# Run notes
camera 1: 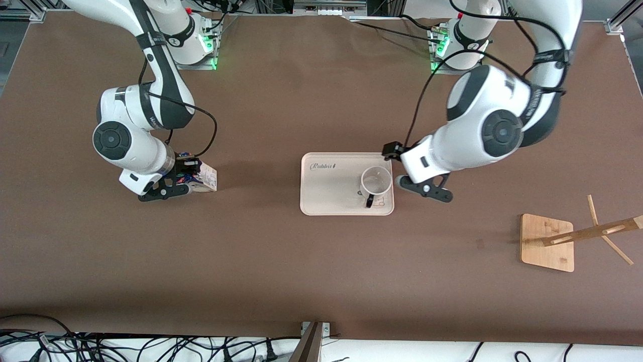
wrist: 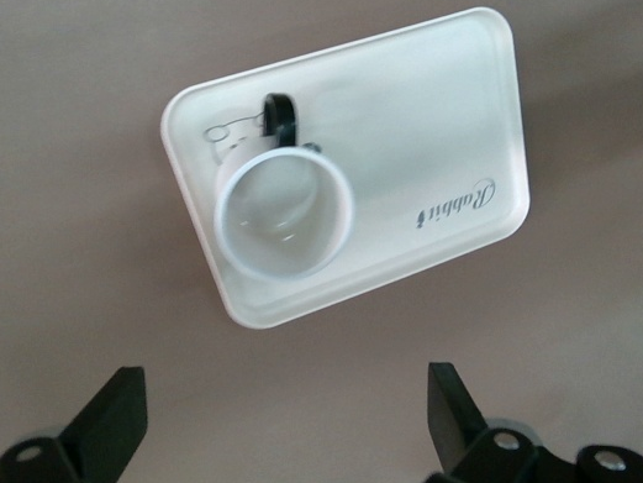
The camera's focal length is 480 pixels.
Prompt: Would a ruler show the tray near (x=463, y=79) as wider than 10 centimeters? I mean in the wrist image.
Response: Yes

